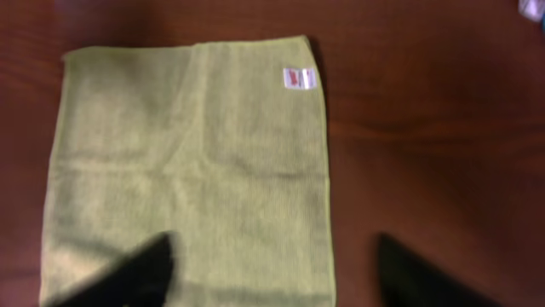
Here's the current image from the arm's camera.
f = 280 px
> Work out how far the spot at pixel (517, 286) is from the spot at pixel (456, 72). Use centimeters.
21.2
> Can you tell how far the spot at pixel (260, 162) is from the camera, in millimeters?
290
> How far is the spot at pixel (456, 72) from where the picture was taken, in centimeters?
29.1
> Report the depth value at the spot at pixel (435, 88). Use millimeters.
290
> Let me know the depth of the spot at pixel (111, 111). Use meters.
0.317
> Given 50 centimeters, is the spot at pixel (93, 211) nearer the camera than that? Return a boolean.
True
